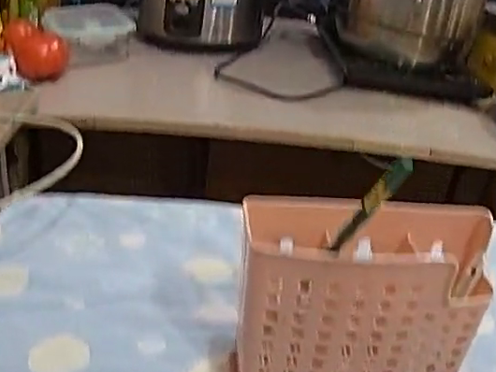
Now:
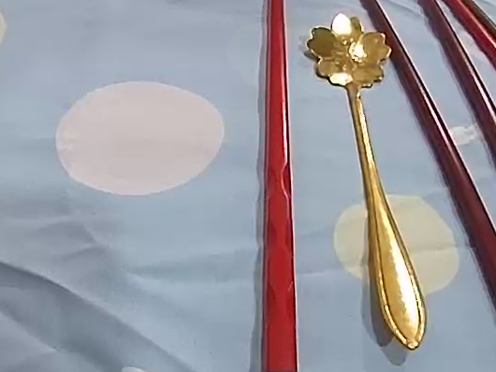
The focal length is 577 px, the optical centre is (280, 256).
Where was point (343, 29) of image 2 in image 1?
out of view
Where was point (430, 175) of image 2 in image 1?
out of view
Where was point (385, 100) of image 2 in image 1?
out of view
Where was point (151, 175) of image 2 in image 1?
out of view
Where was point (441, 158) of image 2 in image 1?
out of view
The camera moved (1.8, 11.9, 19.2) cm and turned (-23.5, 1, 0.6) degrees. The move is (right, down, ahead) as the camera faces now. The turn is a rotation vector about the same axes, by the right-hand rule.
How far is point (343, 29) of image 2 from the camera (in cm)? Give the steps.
In image 1: out of view, so can't triangulate
Depth ≈ 18.6 cm
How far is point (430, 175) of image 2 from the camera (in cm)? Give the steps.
In image 1: out of view, so can't triangulate
Depth ≈ 16.9 cm
